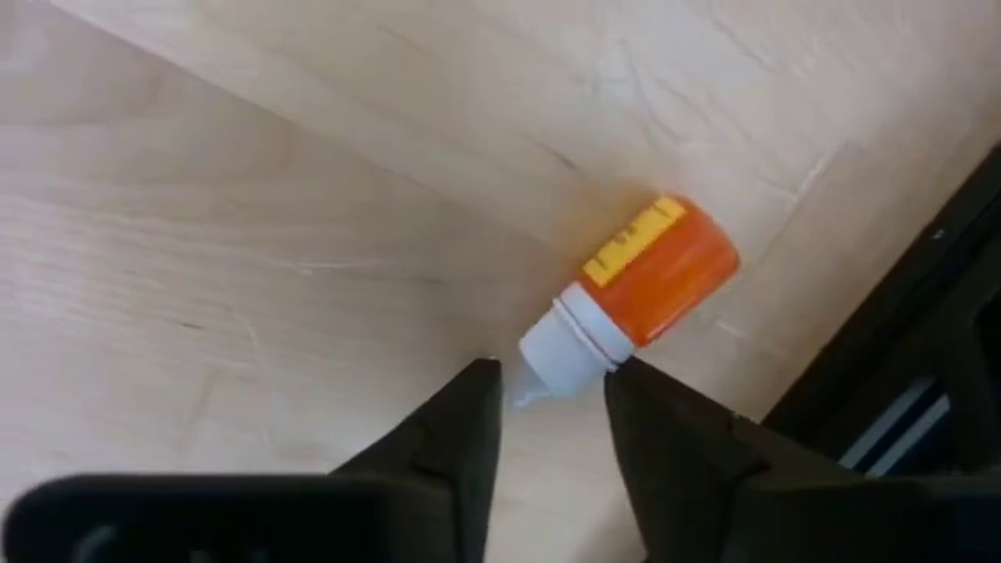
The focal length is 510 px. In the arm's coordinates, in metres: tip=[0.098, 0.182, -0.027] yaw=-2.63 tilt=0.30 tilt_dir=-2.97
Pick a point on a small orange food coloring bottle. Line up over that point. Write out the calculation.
Small orange food coloring bottle: pixel (634, 297)
Going straight down, the gripper lands at: (550, 370)
Gap right in the image ≈ 0.006 m
Gap up in the image ≈ 0.027 m
Image right, in the arm's axes = (cos(yaw), sin(yaw)) = (cos(-2.63), sin(-2.63)) = (-0.872, -0.490)
Image up, in the arm's axes = (-sin(yaw), cos(yaw)) = (0.490, -0.872)
Move = gap right × image right + gap up × image up = 0.006 × (-0.872, -0.490) + 0.027 × (0.490, -0.872) = (0.008, -0.026) m
New position = tip + move = (0.098, 0.182) + (0.008, -0.026) = (0.106, 0.156) m
Length of the move = √(0.008² + (-0.026)²) = 0.027 m
Already lined up (within 0.02 m)? 0.027 ≥ 0.02, so no
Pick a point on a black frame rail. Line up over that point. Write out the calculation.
Black frame rail: pixel (923, 360)
Going straight down, the gripper lands at: (550, 370)
Gap right in the image ≈ 0.075 m
Gap up in the image ≈ 0.005 m
Image right, in the arm's axes = (cos(yaw), sin(yaw)) = (cos(-2.63), sin(-2.63)) = (-0.872, -0.490)
Image up, in the arm's axes = (-sin(yaw), cos(yaw)) = (0.490, -0.872)
Move = gap right × image right + gap up × image up = 0.075 × (-0.872, -0.490) + 0.005 × (0.490, -0.872) = (-0.063, -0.041) m
New position = tip + move = (0.098, 0.182) + (-0.063, -0.041) = (0.035, 0.141) m
Length of the move = √((-0.063)² + (-0.041)²) = 0.075 m
Already lined up (within 0.02 m)? 0.075 ≥ 0.02, so no
